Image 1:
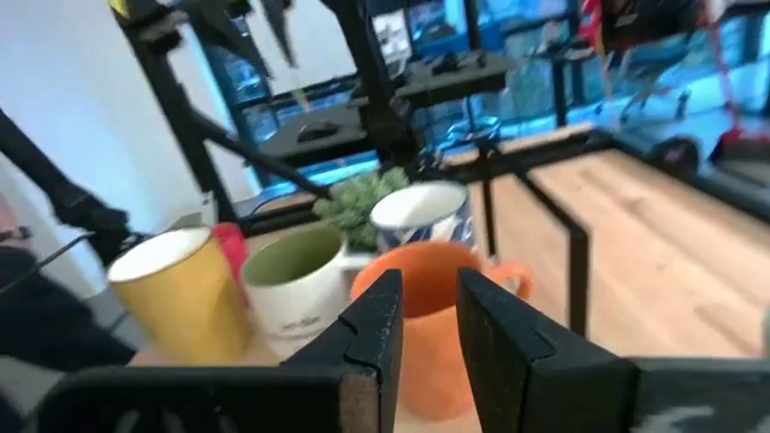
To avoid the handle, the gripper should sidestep left.
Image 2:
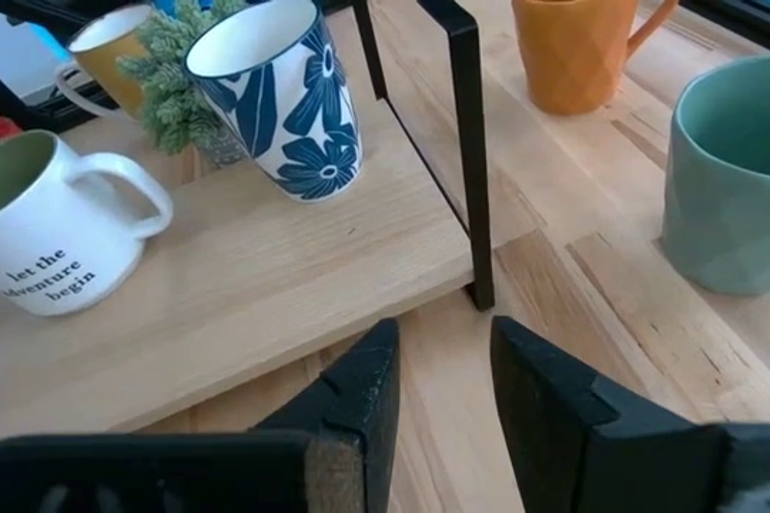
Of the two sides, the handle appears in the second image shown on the left.
